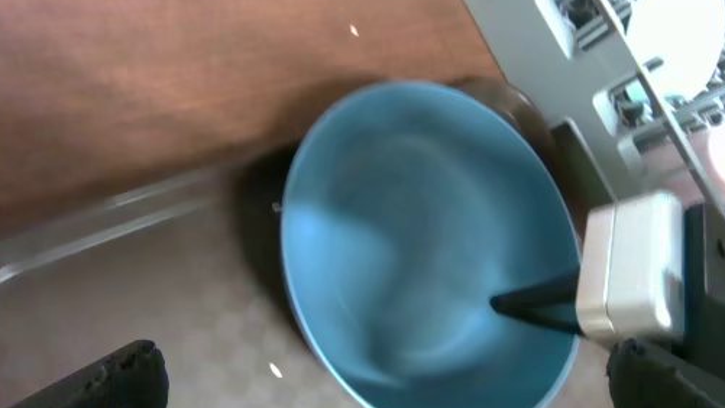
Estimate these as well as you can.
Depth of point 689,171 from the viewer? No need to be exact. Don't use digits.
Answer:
three hundred twenty-six millimetres
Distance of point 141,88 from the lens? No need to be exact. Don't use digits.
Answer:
two hundred sixty-three millimetres
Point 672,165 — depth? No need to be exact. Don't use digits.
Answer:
three hundred thirty-five millimetres
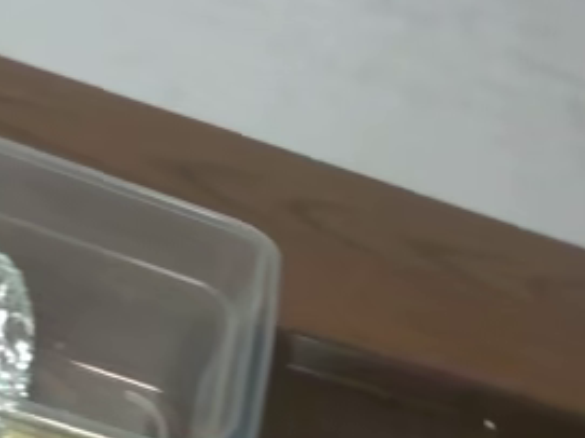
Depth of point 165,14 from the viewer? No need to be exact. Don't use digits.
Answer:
five hundred seventy-eight millimetres
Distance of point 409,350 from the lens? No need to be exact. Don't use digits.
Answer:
four hundred thirty-one millimetres
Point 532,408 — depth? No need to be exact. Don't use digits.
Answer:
four hundred twenty-two millimetres
